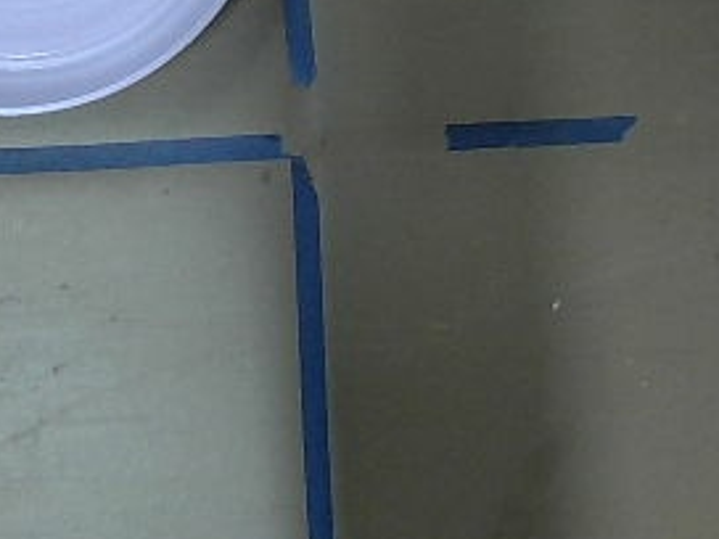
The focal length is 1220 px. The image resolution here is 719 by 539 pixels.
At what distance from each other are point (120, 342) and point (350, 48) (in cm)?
14.7

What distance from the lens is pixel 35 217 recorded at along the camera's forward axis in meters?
0.473

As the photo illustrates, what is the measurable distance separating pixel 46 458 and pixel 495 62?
9.34 inches

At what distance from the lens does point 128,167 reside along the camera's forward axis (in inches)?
18.58

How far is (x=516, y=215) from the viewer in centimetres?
48.6

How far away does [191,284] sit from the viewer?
48.2 centimetres

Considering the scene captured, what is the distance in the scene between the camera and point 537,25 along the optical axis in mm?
473

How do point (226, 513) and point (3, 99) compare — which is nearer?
point (3, 99)

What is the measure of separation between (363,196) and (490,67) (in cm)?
7.1

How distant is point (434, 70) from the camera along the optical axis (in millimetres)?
473

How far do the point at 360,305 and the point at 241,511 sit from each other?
0.096 metres

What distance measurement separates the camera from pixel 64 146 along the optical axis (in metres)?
0.469

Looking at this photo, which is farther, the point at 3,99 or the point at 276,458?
the point at 276,458

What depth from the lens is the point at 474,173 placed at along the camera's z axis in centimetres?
48.1

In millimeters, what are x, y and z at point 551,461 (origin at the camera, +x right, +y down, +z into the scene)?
(76, 76, 505)

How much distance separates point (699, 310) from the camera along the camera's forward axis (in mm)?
498

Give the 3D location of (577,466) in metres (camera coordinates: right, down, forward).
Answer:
(0.087, 0.078, 0.506)

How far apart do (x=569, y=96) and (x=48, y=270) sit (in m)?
0.215

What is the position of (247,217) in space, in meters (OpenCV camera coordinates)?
(-0.044, -0.020, 0.478)

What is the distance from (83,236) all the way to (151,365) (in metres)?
0.058

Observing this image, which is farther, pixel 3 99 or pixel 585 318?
pixel 585 318
